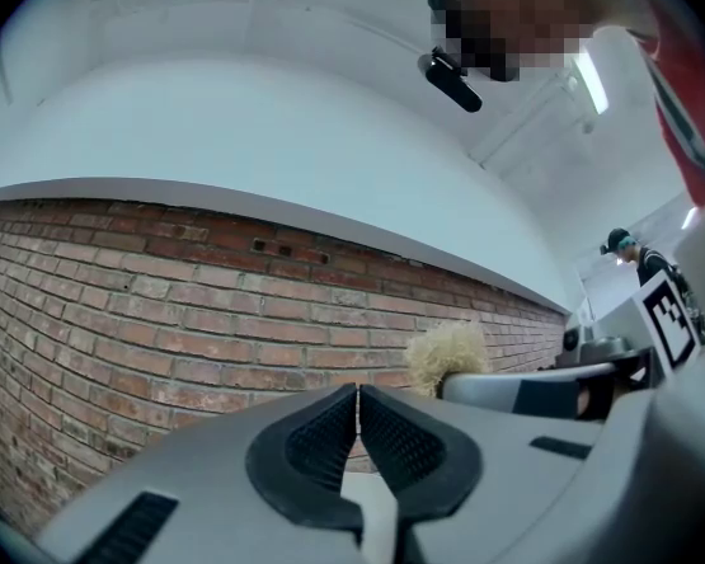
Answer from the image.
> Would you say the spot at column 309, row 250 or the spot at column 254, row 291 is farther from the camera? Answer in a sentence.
My answer is the spot at column 309, row 250.
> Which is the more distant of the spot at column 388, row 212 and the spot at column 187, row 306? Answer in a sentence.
The spot at column 388, row 212 lies farther out.
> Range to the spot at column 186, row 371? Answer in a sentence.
It's 33.1 cm away.
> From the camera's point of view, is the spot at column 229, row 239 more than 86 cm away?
No.
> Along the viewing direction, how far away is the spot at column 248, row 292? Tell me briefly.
Approximately 46.6 cm.
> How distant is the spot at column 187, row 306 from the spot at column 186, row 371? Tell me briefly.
About 15.6 cm apart.
